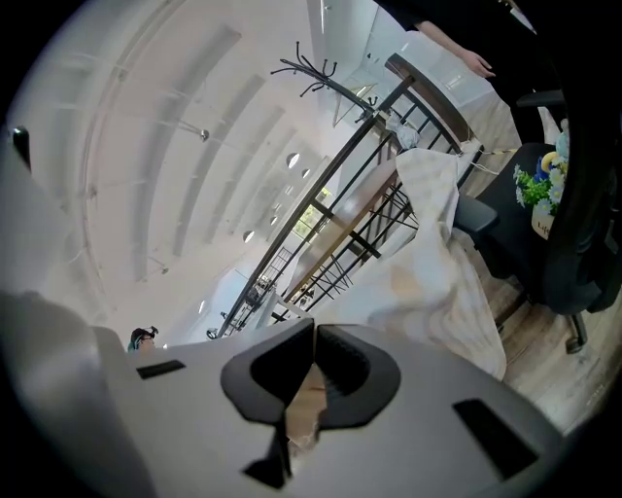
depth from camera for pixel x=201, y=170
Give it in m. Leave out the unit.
2.324
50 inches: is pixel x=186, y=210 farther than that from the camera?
Yes.
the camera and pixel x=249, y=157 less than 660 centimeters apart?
Yes.
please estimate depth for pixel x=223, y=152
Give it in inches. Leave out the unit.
95.9
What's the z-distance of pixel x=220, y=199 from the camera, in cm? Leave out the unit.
328.8
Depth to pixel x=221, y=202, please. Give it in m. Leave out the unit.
3.383
